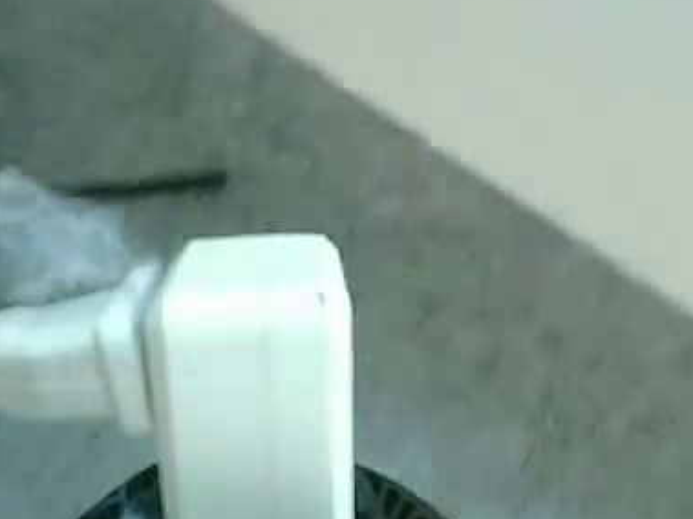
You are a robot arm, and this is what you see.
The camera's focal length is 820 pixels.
Checking point 392,362 against point 478,196, the farther from the camera turns out to be point 478,196.
The z-distance from the camera to point 139,108 is 27.1 centimeters.
Point 30,106 lies at roughly 25.3 centimeters from the camera.
